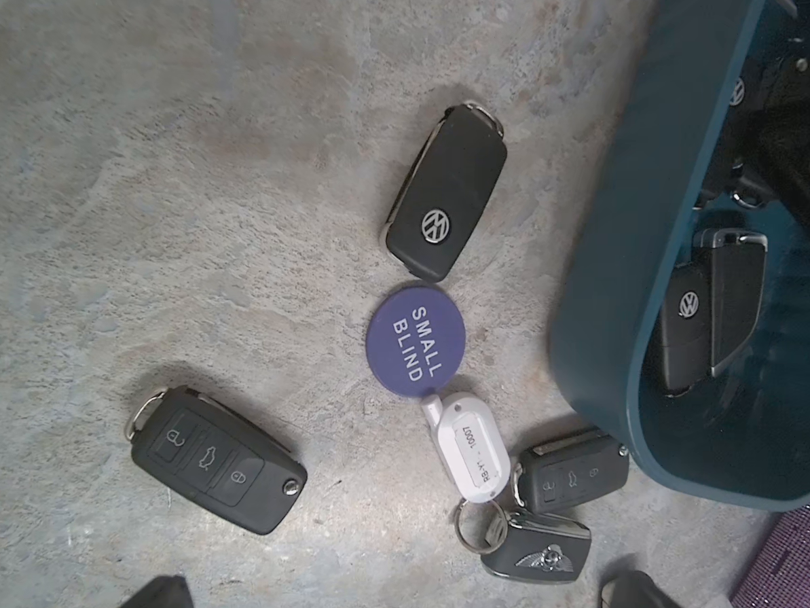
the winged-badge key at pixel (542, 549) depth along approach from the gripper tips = 4 inches
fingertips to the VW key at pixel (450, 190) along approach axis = 5 inches
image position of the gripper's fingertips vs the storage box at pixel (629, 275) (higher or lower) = Lower
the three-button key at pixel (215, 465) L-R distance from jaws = Left 3 inches
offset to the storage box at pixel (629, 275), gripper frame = Right 4 inches, up 1 inch and forward 4 inches
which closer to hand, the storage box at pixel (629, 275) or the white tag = The white tag
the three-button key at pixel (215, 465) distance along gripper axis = 3 inches
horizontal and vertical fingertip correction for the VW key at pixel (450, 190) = Right 1 inch, up 2 inches
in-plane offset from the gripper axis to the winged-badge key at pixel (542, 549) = Right 3 inches and down 4 inches
